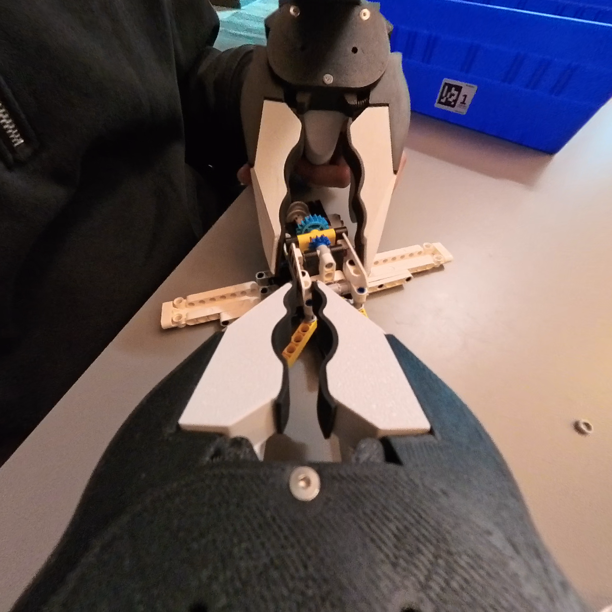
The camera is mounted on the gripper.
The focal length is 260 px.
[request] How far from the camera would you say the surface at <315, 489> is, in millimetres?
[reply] 51
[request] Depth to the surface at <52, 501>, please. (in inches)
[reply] 5.6
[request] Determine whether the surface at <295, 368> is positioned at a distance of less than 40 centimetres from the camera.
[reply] Yes.
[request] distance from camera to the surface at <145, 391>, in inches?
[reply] 6.7
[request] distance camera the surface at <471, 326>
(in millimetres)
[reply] 193
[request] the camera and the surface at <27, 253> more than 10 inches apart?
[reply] No.
